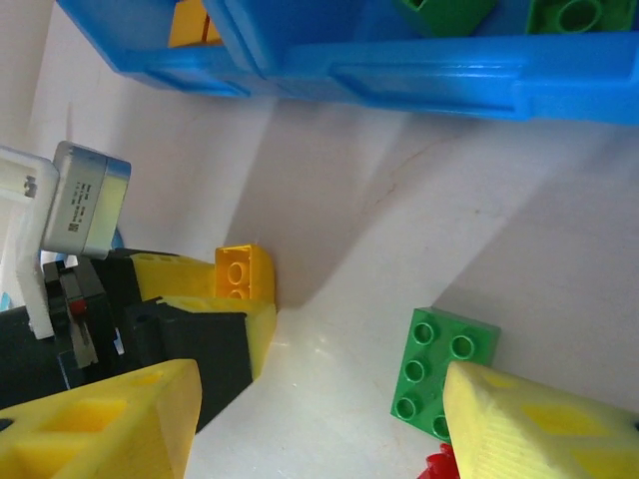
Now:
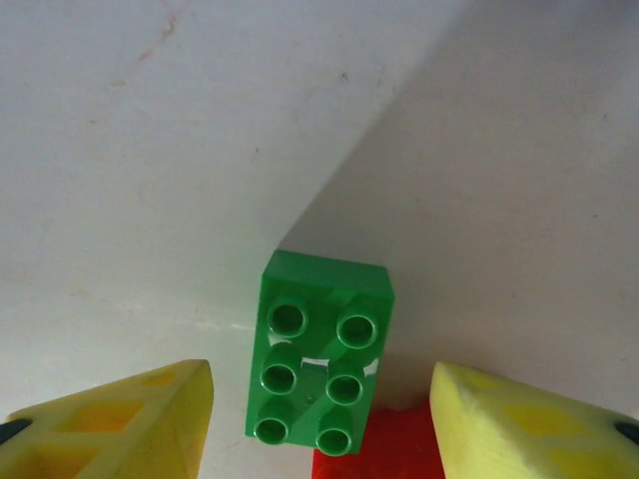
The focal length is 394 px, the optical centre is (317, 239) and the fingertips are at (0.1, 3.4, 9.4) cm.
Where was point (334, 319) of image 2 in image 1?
[451, 338]
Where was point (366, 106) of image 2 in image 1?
[489, 227]
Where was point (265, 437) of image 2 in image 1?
[400, 412]
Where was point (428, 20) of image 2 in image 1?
[528, 183]
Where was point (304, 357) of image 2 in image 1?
[432, 362]
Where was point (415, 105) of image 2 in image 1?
[520, 228]
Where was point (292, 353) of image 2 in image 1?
[423, 354]
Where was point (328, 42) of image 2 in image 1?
[470, 194]
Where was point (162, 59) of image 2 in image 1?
[386, 202]
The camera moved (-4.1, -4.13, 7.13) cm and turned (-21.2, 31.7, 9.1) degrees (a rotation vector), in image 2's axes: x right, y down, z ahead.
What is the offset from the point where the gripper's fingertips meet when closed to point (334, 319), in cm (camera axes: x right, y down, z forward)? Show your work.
In image 1: (451, 338)
Lens distortion: small
Corrected for the turn = (451, 338) rotated by (21.2, -31.7, -9.1) degrees = (226, 182)
Parallax in y = 182 − 319 = -137 px
Pixels from centre = 182 − 239 = -57 px
Depth = (focal length × move down − pixels from centre × move ahead) / parallax = (394 × (-4.13) − (-57) × 7.13) / (-137) = (-1627.22 − (-406.41)) / (-137) = -1220.81 / (-137) = 8.9 cm
Right of the camera = (x − centre x) × depth / focal length = (334 − 317) × 8.9 / 394 = 0.4 cm
Down from the camera = (y − centre y) × depth / focal length = (319 − 239) × 8.9 / 394 = 1.8 cm
Offset = (right, down, depth) − fingertips = (0.4, 1.8, 8.9) − (0.1, 3.4, 9.4) = (0.3, -1.6, -0.5) cm
Is that point where the fingertips would close? maybe
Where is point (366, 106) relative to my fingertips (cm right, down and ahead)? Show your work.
In image 1: (489, 227)
Lens distortion: small
Corrected for the turn = (489, 227) rotated by (21.2, -31.7, -9.1) degrees = (248, 65)
Parallax in x = 248 − 366 = -118 px
Pixels from centre = 248 − 317 = -69 px
Depth = (focal length × move right − pixels from centre × move ahead) / parallax = (394 × (-4.1) − (-69) × 7.13) / (-118) = (-1615.4 − (-491.97)) / (-118) = -1123.43 / (-118) = 9.5 cm
Right of the camera = (x − centre x) × depth / focal length = (366 − 317) × 9.5 / 394 = 1.2 cm
Down from the camera = (y − centre y) × depth / focal length = (106 − 239) × 9.5 / 394 = -3.2 cm
Offset = (right, down, depth) − fingertips = (1.2, -3.2, 9.5) − (0.1, 3.4, 9.4) = (1.1, -6.6, 0.1) cm
Is that point where the fingertips would close? no
